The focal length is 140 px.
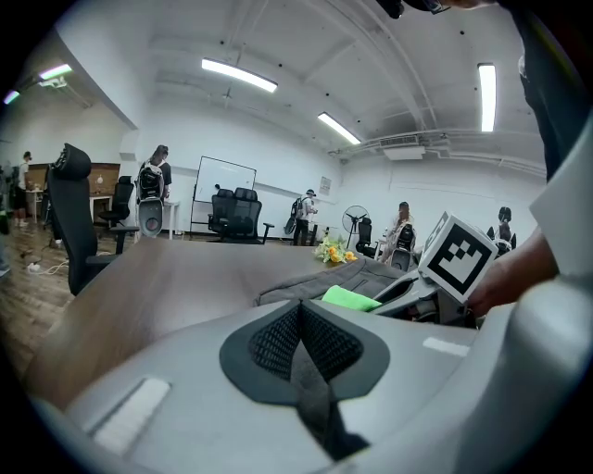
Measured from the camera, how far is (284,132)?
323.7 centimetres

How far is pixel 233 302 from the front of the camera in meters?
0.25

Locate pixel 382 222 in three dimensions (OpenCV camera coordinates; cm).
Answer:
(225.2, -27.7, 343.9)

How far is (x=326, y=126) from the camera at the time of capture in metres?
3.01

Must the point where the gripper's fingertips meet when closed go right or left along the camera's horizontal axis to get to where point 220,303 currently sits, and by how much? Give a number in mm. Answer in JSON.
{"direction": "left", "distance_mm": 163}

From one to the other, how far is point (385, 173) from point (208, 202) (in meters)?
4.47

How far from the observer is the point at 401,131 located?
2.42 meters

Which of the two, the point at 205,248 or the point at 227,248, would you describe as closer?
the point at 205,248

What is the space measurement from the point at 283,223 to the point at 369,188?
2.73 meters

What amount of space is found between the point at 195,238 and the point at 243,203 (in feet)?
5.45

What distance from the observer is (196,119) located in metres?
2.08

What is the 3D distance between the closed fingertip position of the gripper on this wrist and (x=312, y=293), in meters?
0.17

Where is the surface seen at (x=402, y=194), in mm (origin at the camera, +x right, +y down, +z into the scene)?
(2649, -973, 3022)

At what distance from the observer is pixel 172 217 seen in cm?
210.0

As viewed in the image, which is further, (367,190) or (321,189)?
(321,189)

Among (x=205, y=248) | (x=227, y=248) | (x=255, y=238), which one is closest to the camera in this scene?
(x=205, y=248)

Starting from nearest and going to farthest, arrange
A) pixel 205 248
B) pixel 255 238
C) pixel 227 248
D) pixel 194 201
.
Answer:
pixel 205 248 → pixel 227 248 → pixel 255 238 → pixel 194 201

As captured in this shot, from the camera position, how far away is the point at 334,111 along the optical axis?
2465 mm

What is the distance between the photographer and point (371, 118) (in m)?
2.41

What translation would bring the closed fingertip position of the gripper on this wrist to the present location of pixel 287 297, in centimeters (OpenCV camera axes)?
(-2.6, 5.6, 11.2)

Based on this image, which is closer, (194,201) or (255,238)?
(255,238)

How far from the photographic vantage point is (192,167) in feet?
7.75

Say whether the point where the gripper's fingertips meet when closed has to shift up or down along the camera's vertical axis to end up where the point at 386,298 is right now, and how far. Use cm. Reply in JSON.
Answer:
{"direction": "down", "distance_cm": 5.9}

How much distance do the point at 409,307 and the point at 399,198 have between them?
396.0 cm

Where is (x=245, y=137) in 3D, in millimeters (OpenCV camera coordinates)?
(-1250, -2233, 2773)

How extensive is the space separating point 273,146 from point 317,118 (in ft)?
4.20

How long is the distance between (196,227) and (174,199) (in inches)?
30.88
